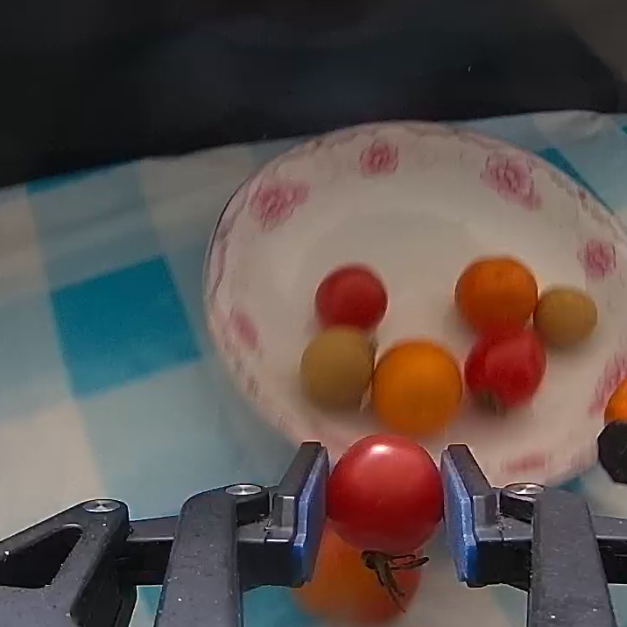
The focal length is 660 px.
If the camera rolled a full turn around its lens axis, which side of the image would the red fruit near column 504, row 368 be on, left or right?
right
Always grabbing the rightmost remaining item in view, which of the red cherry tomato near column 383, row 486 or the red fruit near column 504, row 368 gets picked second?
the red cherry tomato
